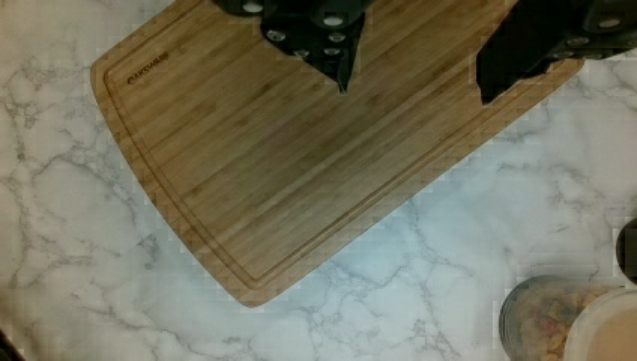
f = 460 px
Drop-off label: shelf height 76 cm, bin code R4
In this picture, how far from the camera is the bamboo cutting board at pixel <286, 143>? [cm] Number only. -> 44.4
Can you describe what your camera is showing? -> Dark gripper fingers reach in from the top over a wooden cutting board on a marble-patterned surface, with a container of small orange and brown pieces partly in view at the lower right.
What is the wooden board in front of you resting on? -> The wooden board is on the marble-patterned surface.
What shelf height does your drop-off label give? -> 76 cm
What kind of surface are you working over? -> It is a white surface with grey, marble-like veining.
